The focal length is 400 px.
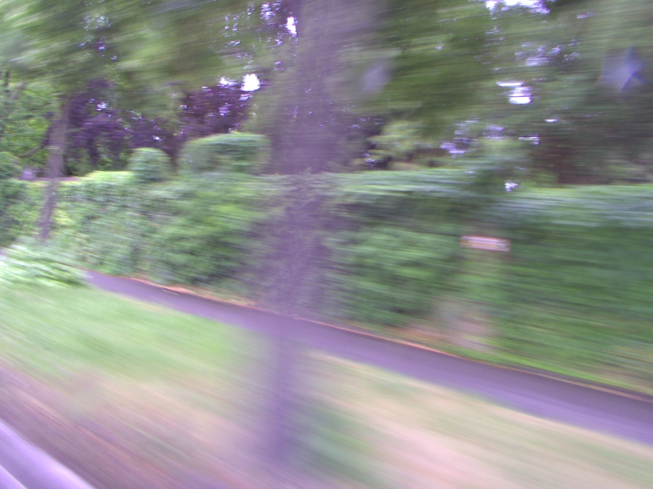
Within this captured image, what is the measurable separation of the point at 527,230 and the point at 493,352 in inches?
71.2

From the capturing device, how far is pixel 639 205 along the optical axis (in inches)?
216

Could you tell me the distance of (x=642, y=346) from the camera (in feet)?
17.5

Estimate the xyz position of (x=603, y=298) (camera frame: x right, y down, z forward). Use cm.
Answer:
(380, 71, 560)

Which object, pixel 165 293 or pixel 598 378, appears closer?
pixel 598 378

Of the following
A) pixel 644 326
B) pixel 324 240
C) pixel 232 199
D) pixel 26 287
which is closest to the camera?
pixel 324 240

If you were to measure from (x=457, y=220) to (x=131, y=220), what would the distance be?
27.3 ft

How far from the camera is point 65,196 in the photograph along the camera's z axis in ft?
41.3

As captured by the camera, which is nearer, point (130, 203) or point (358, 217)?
point (358, 217)

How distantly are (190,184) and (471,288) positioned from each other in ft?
22.8

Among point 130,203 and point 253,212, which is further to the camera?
point 130,203

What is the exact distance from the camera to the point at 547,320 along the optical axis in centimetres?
588

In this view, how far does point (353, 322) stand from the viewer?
728 centimetres

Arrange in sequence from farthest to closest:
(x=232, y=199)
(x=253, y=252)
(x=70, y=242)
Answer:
(x=70, y=242), (x=232, y=199), (x=253, y=252)

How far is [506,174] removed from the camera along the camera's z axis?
6269 mm

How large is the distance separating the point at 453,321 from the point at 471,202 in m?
1.88

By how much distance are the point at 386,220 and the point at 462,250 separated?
4.79ft

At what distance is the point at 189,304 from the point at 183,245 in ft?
5.34

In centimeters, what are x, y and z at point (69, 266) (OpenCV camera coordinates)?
(-482, 40, 742)

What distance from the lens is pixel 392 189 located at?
283 inches

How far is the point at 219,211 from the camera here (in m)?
8.76

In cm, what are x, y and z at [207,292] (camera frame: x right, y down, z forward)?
(-266, 103, 888)

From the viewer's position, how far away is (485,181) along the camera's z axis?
633 cm
